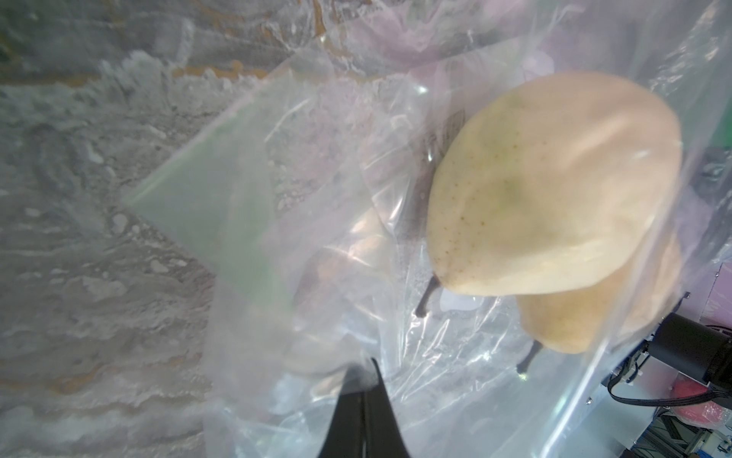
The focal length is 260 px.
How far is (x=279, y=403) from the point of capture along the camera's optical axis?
0.409 feet

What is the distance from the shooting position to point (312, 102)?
93 mm

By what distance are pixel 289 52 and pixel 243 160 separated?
37 millimetres

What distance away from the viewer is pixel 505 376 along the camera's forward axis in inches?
8.86

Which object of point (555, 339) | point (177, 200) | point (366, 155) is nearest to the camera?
point (177, 200)

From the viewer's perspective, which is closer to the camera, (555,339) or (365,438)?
(365,438)

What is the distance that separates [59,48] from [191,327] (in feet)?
0.281

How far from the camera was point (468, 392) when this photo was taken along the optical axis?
0.673 feet

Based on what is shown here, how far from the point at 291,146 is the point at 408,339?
121mm

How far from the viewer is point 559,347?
13.0 cm

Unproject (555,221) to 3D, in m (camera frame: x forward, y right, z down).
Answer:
(0.078, 0.058, -0.001)

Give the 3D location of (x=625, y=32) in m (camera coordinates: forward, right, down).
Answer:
(0.159, 0.163, -0.112)

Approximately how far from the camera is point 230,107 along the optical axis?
0.083 meters

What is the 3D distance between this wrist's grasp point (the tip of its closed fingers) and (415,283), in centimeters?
5.8

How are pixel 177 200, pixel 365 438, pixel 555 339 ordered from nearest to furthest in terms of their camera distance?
1. pixel 365 438
2. pixel 177 200
3. pixel 555 339

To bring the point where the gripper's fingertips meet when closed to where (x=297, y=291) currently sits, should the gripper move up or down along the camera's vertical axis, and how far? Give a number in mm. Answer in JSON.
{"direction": "up", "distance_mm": 24}

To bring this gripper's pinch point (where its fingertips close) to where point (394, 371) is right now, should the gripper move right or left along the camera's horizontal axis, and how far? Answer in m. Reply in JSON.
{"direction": "right", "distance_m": 0.019}

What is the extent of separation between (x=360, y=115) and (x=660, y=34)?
23.5 centimetres

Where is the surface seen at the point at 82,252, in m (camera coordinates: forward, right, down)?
(0.078, -0.085, 0.008)

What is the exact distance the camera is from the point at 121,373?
9.2 centimetres

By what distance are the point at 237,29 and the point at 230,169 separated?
40mm

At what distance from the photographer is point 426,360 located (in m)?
0.168

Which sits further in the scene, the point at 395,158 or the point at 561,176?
the point at 395,158

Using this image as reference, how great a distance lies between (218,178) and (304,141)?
0.032 meters

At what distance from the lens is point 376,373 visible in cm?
8.6

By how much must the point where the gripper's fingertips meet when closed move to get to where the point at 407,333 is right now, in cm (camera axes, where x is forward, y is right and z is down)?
(5.7, 2.6, 1.0)
